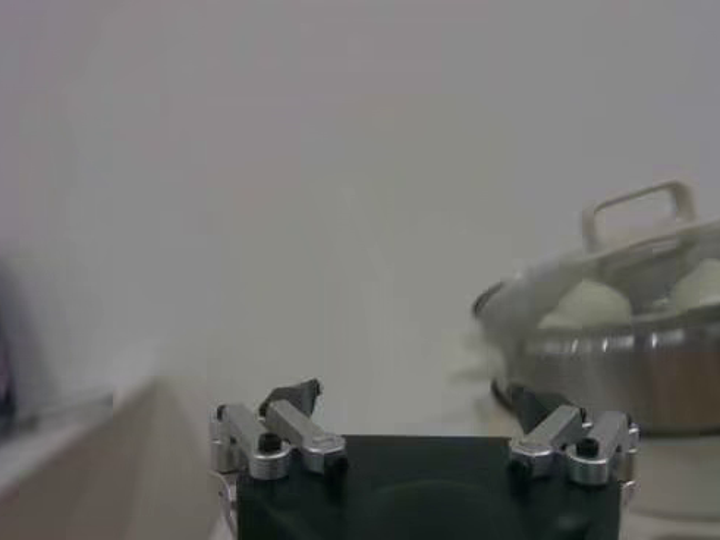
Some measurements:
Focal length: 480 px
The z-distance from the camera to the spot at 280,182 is 70.3 cm.
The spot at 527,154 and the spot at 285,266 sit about 38.6 cm from each other.
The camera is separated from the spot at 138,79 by 70.0 cm.
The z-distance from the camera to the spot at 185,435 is 74.0 cm.
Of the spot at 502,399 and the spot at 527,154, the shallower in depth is the spot at 502,399.
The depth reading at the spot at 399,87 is 68.1 cm.
